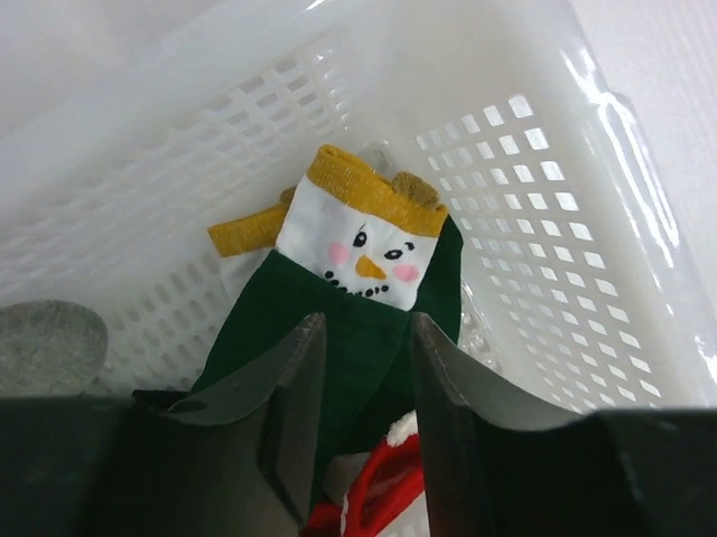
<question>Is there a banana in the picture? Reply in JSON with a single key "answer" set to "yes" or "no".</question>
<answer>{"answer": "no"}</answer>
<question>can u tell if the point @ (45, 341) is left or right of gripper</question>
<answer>left</answer>
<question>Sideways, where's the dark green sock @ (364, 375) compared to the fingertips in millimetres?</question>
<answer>left 1</answer>
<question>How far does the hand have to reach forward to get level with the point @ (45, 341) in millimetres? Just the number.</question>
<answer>7</answer>
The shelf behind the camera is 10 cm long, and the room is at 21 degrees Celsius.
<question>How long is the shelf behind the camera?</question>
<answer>10 cm</answer>
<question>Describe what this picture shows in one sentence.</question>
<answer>Black gripper fingers reach into a white plastic basket with square holes, which holds dark green fabric with a snowman face and a yellow band, a red and white item, and a rounded grey item.</answer>
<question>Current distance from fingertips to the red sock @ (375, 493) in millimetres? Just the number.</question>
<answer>95</answer>
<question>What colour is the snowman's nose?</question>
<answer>The snowman's nose is orange.</answer>
